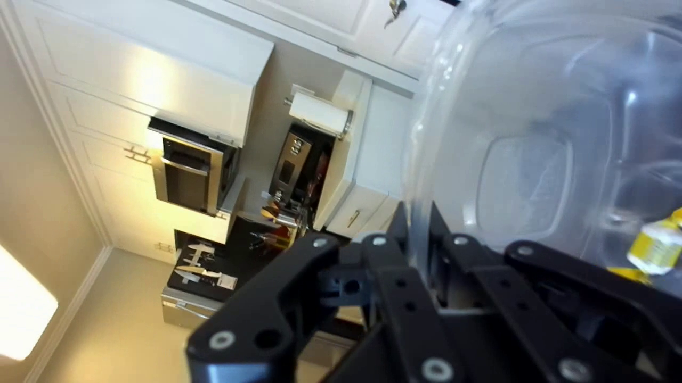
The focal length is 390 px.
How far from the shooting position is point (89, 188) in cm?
281.3

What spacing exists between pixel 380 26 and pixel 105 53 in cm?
133.2

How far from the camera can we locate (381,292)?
96 mm

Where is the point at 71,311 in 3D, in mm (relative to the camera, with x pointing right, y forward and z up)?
(-2158, 3112, -948)

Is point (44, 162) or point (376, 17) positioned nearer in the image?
point (376, 17)

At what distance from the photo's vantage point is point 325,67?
7.131ft

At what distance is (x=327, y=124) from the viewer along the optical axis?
2.279m

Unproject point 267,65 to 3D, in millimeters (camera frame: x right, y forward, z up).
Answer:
(-428, 2222, 723)

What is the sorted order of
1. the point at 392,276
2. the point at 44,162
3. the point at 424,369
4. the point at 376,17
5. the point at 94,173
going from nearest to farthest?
the point at 424,369, the point at 392,276, the point at 376,17, the point at 44,162, the point at 94,173

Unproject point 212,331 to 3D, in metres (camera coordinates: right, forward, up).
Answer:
(-0.029, 0.087, -0.031)

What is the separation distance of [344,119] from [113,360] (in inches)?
97.16

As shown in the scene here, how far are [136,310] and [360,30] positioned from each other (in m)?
2.804

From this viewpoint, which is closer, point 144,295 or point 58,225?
point 58,225

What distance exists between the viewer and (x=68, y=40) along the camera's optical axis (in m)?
1.871

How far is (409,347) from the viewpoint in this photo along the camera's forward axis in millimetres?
74

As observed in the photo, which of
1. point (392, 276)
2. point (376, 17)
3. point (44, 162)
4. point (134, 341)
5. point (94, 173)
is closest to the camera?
point (392, 276)

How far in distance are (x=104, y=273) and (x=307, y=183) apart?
202.2 cm

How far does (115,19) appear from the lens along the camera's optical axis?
6.061ft

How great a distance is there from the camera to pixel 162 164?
2.472 meters

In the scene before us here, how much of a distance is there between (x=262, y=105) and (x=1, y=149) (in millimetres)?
1378

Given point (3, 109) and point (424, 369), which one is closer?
point (424, 369)

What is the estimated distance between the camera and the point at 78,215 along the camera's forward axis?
2947mm

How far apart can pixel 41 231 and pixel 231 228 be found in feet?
4.009
